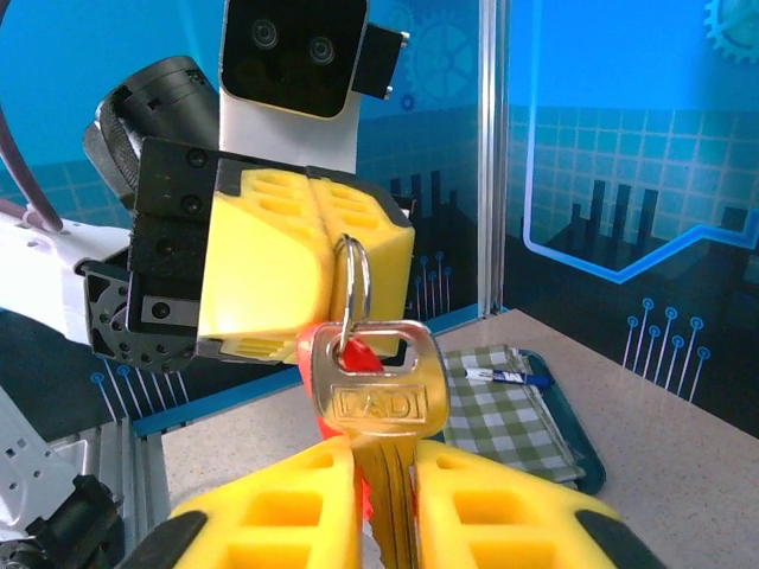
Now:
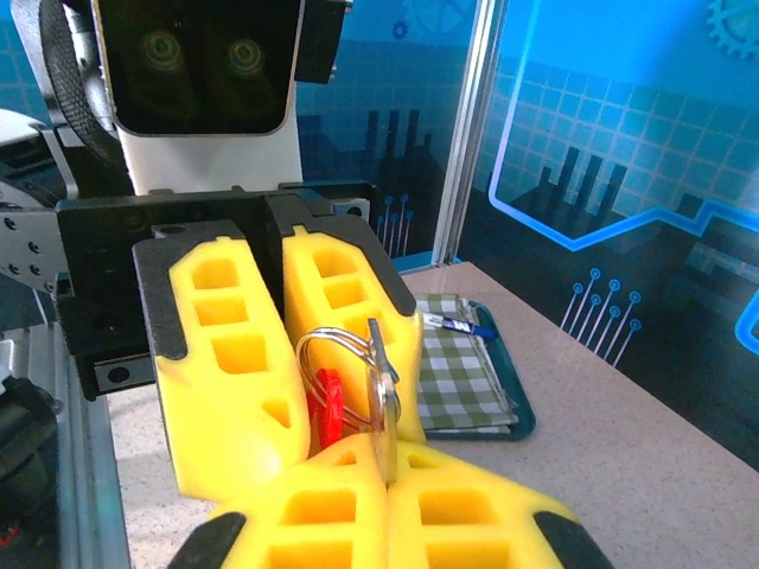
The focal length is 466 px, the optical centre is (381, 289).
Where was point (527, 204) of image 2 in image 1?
[563, 243]
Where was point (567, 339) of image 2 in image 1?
[632, 377]
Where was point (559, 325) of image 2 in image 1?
[620, 363]
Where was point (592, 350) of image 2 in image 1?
[662, 386]
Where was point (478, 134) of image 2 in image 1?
[503, 181]
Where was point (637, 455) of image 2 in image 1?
[734, 503]
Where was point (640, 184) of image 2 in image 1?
[675, 205]
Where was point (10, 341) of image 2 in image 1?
[84, 442]
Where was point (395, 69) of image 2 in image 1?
[409, 137]
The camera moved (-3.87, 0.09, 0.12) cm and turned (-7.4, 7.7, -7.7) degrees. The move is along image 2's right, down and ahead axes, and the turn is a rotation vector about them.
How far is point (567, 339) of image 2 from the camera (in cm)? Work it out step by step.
Same point in image 1: (632, 377)
Lens distortion: small
With the camera's turn undone = (632, 377) rotated by (7.4, -7.7, 7.7) degrees = (544, 339)
Shift in x = 544 − 567 = -23 px
Pixels from centre = 544 − 381 = 163 px
Depth = (focal length × move right − pixels from centre × move ahead) / shift = (466 × (-3.87) − 163 × 0.12) / (-23) = (-1803.42 − 19.56) / (-23) = -1822.98 / (-23) = 79.3 cm
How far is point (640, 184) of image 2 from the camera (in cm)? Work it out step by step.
Same point in image 1: (675, 205)
Lens distortion: small
With the camera's turn undone = (675, 205) rotated by (7.4, -7.7, 7.7) degrees = (612, 185)
Shift in x = 612 − 640 = -28 px
Pixels from centre = 612 − 381 = 231 px
Depth = (focal length × move right − pixels from centre × move ahead) / shift = (466 × (-3.87) − 231 × 0.12) / (-28) = (-1803.42 − 27.72) / (-28) = -1831.14 / (-28) = 65.4 cm
